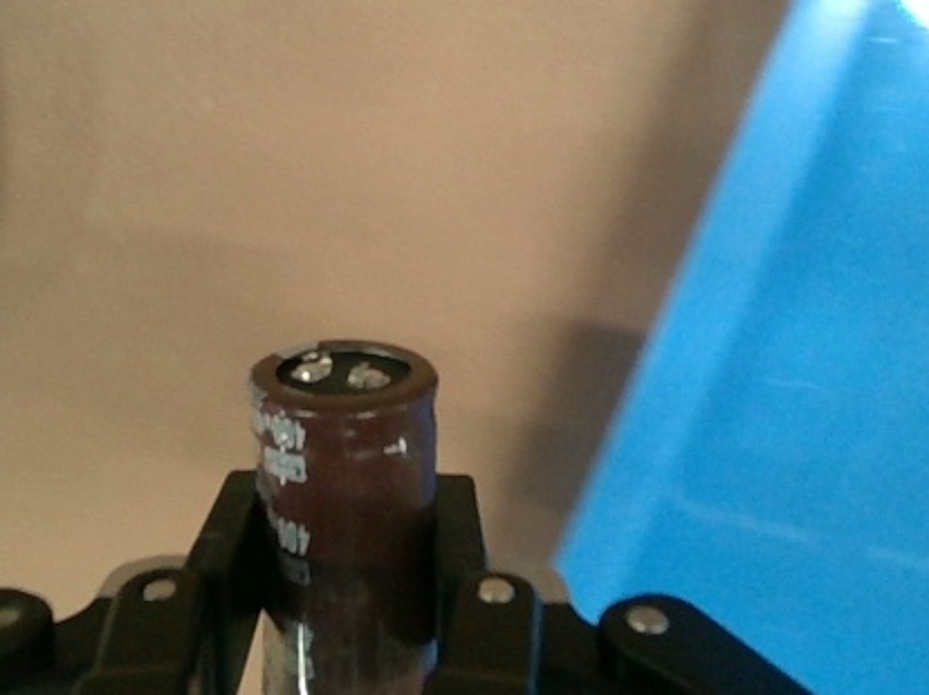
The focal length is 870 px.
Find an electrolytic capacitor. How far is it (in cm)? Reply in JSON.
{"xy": [346, 494], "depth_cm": 12.9}
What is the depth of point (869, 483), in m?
0.211
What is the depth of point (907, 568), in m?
0.215
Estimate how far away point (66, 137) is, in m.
0.218
